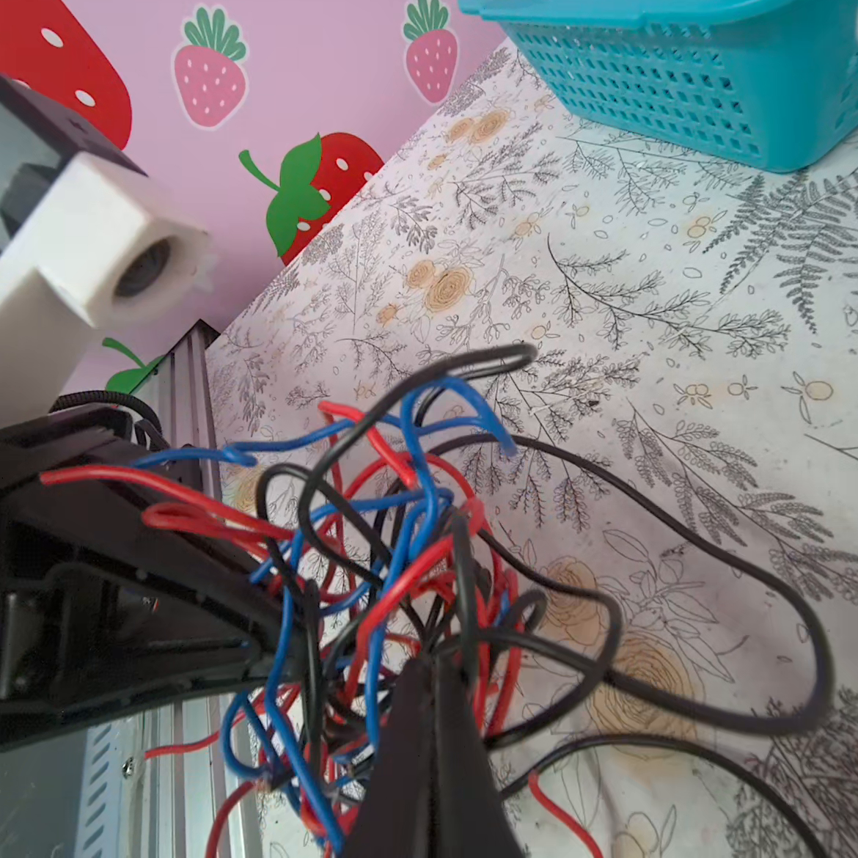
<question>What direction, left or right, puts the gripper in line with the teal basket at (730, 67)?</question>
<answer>Hmm, right.</answer>
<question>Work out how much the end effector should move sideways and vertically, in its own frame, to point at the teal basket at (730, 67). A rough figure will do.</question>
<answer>You'd move 5 in to the right and 4 in up.</answer>
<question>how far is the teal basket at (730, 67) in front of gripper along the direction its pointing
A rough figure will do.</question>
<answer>About 7 in.</answer>
